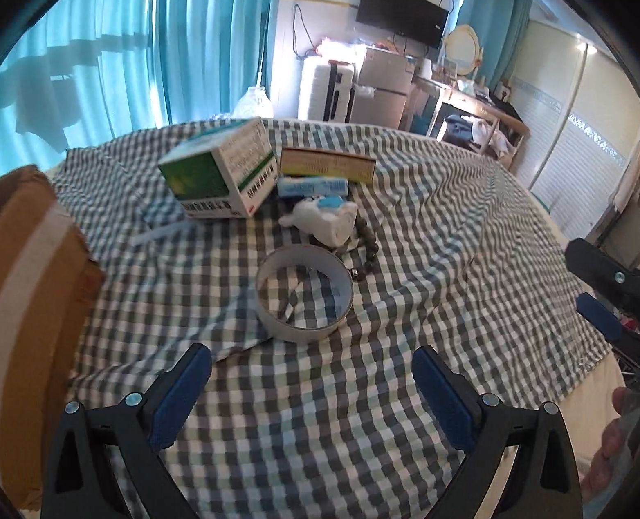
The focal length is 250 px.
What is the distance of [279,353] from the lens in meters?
0.190

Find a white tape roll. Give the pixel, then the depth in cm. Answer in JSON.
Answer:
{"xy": [304, 335], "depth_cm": 18.9}

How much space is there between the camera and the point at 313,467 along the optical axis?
13.1 cm

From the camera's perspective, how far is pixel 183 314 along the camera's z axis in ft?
0.648

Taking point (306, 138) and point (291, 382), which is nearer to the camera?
point (291, 382)

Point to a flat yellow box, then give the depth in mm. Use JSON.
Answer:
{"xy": [327, 164], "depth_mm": 263}

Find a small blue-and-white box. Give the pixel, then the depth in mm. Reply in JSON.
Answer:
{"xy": [313, 187], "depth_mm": 257}

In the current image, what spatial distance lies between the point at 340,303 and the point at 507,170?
633 mm

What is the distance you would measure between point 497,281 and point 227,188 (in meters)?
0.340

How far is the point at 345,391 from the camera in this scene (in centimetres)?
17.6

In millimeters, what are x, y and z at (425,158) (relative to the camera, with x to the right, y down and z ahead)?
(179, -173, 378)

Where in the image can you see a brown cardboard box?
[30,282]

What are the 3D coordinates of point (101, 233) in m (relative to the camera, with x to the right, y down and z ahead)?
(-0.274, -0.039, 0.228)

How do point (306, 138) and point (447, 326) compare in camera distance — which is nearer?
point (447, 326)

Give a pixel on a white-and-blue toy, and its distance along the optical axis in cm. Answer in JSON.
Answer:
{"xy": [325, 221], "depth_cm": 22.9}

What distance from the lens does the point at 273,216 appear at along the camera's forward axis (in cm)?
27.9

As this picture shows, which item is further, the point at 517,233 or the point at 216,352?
the point at 517,233

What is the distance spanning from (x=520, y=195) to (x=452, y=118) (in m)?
1.347

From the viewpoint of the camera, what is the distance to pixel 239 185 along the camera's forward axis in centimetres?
20.7

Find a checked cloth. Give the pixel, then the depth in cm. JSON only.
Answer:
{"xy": [443, 225], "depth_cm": 31.5}

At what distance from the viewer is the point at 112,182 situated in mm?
271

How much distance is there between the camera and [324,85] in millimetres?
1325

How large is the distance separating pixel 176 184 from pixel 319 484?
29.0cm
